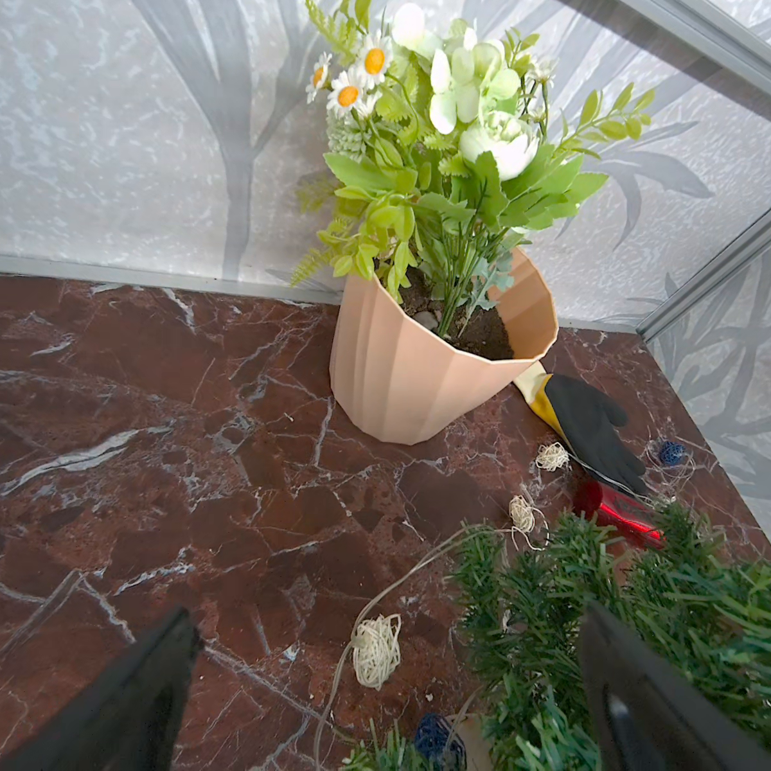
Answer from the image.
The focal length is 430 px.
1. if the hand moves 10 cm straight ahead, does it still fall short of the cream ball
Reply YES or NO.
YES
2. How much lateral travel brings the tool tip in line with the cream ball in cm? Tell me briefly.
Best guess: 0.8 cm left.
